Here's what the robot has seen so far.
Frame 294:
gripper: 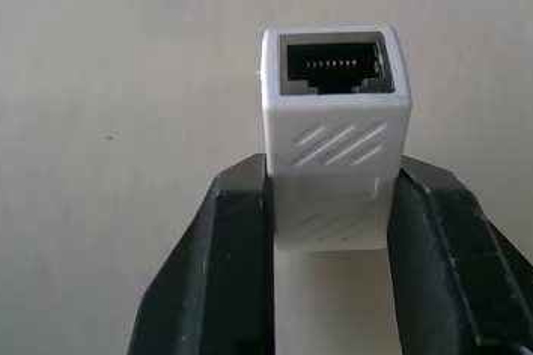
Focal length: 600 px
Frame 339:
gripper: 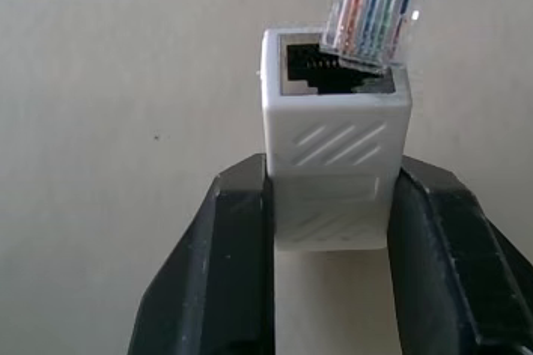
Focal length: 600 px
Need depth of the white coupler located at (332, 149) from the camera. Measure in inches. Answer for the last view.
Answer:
3.4
